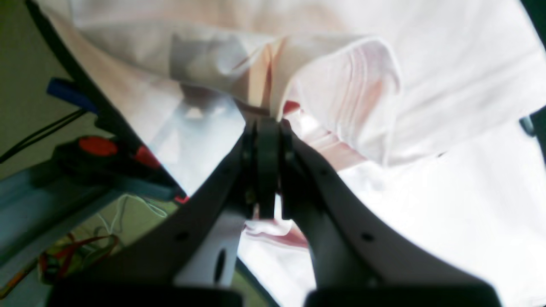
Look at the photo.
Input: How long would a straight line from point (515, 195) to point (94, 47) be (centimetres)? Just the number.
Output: 31.9
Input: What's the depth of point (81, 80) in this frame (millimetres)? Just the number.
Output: 170
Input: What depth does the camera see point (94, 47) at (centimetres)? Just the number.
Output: 15.6
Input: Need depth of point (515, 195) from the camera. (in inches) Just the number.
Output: 6.8
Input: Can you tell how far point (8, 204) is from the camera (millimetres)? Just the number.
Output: 159
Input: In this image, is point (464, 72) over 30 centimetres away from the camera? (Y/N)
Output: N
